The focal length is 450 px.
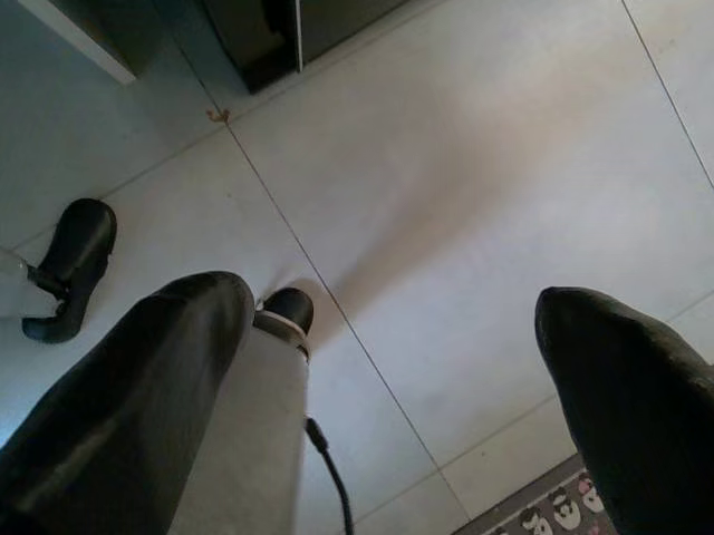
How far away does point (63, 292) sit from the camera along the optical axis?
55.8cm

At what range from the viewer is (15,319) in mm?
587

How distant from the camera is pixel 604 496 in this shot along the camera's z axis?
0.255ft

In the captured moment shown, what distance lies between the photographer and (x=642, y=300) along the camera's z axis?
0.674 metres

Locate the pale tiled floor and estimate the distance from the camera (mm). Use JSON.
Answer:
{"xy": [470, 212], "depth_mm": 632}

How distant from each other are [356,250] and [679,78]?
53.3 centimetres

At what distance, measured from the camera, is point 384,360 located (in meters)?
0.642

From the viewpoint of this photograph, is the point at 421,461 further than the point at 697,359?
Yes

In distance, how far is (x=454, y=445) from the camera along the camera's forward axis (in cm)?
66.8

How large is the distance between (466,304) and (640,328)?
0.585m

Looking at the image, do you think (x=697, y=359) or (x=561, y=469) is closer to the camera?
(x=697, y=359)

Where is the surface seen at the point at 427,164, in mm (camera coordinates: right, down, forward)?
(97, -135, 620)

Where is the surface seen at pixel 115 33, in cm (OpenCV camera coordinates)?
(-30.7, -29.0, 57.0)

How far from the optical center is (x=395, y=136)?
24.11 inches

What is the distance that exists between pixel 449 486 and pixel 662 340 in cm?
69.6

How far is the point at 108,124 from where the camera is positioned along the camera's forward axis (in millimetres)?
576

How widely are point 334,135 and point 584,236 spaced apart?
1.266 ft
